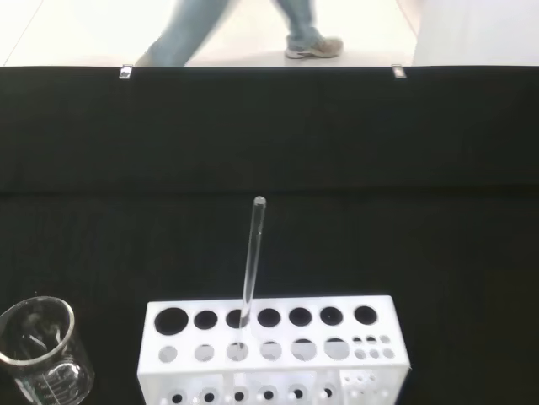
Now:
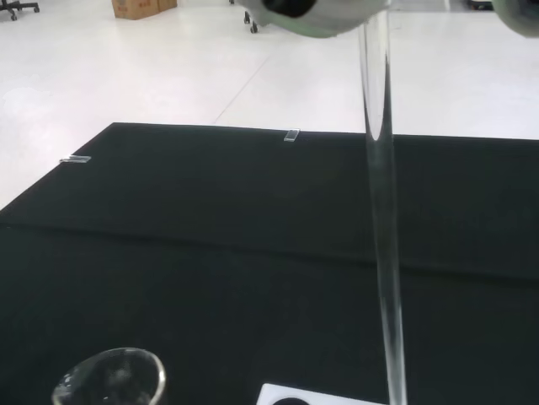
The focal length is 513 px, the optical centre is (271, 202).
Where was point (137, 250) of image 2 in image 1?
[2, 205]
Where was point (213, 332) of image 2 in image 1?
[93, 268]
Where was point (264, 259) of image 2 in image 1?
[124, 199]
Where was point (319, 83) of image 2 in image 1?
out of view
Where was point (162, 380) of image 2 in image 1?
[73, 314]
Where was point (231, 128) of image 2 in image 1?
[63, 67]
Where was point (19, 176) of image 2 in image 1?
out of view
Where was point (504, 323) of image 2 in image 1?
[308, 224]
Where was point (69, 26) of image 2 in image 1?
out of view
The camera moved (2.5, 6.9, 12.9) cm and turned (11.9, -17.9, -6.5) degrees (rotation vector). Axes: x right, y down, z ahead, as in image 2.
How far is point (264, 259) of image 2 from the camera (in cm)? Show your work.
In image 1: (124, 199)
Lens distortion: small
Without the rotation = (124, 199) rotated by (-11.9, 17.9, 6.5) degrees = (282, 298)
Shift in y = 298 − 259 = 39 px
Pixels from centre = 298 − 202 = 96 px
Depth = (focal length × move down − pixels from centre × move ahead) / shift = (513 × 6.9 − 96 × 12.9) / 39 = (3539.7 − 1238.4) / 39 = 2301.3 / 39 = 59.0 cm
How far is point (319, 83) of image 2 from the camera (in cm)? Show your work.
In image 1: out of view, so can't triangulate
Estimated depth ≈ 302.0 cm
